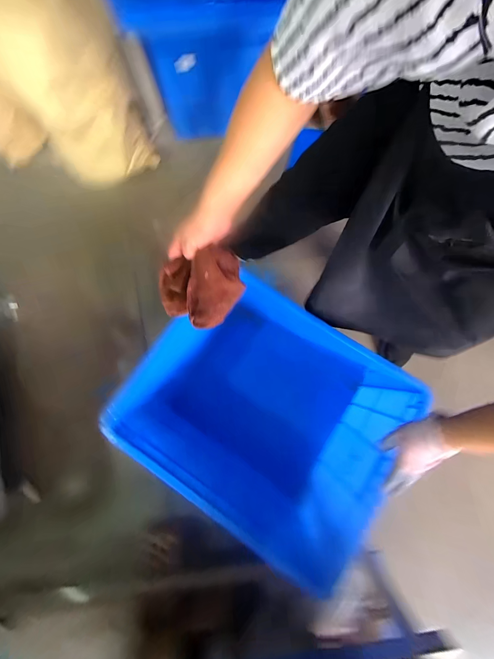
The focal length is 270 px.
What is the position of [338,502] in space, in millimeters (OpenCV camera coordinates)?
(252, 461, 752)

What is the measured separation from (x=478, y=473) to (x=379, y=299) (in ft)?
2.531

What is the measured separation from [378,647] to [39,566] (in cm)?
111.6

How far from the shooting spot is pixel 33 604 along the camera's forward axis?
0.876 metres

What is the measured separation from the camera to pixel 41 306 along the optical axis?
45.83 inches

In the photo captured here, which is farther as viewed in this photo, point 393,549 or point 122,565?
point 122,565

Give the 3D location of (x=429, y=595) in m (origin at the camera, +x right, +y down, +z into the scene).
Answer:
(0.392, 0.561, 0.596)

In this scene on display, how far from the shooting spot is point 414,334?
62.0cm

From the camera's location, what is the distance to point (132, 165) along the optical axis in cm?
108.1

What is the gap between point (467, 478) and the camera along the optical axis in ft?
2.902

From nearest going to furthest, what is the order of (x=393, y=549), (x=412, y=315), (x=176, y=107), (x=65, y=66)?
(x=412, y=315) < (x=393, y=549) < (x=65, y=66) < (x=176, y=107)

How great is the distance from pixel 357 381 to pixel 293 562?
0.585 meters

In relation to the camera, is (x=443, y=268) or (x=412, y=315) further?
(x=412, y=315)

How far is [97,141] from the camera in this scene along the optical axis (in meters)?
0.970

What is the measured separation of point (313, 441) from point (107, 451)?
80.8 centimetres

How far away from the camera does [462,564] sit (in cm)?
68.3

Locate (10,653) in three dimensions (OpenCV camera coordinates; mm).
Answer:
(-666, 915, 862)

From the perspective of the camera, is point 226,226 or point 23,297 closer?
point 226,226

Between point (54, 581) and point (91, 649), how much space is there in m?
0.245

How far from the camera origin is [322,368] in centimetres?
111.6

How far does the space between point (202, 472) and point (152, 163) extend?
3.833ft

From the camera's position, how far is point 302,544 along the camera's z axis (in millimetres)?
642

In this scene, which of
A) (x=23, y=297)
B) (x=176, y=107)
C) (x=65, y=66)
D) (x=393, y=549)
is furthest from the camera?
(x=23, y=297)
